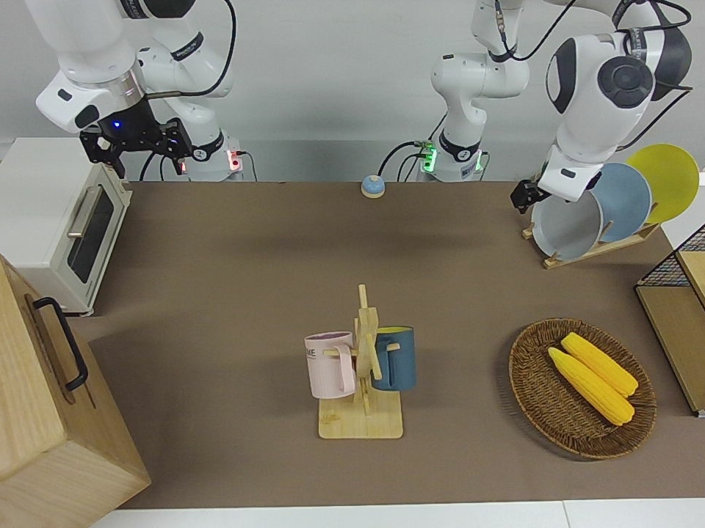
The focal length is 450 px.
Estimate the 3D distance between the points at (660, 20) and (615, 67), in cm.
17.2
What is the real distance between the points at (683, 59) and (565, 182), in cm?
21.4
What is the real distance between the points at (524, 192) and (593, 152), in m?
0.156
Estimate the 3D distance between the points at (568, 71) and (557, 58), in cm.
3.3
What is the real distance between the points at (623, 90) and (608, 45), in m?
0.100
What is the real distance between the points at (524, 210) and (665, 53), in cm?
32.9
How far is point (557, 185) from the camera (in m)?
0.704
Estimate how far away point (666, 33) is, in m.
0.632
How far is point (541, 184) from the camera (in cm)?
71.4
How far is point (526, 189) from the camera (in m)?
0.807
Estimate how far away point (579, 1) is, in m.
0.754
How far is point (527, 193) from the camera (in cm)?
80.7
